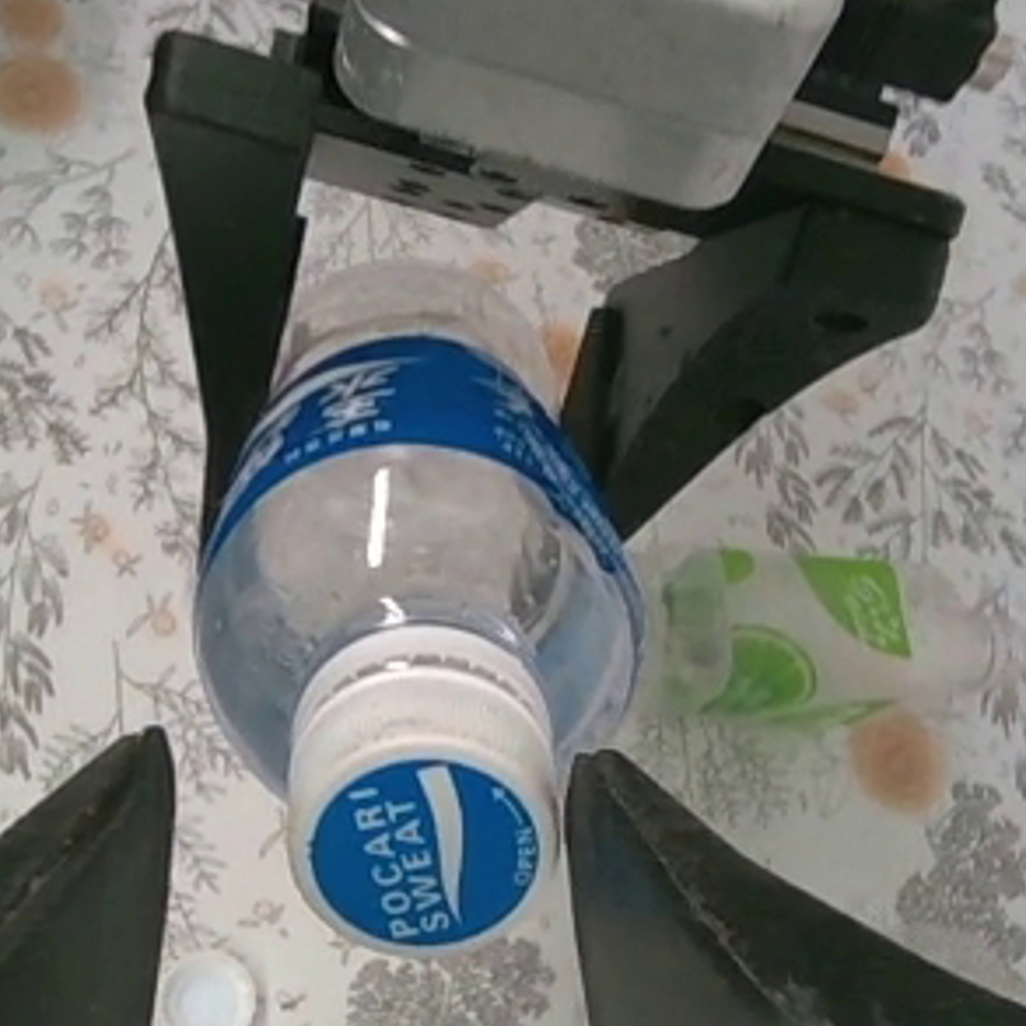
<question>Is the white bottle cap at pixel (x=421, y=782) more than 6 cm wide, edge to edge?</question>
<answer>No</answer>
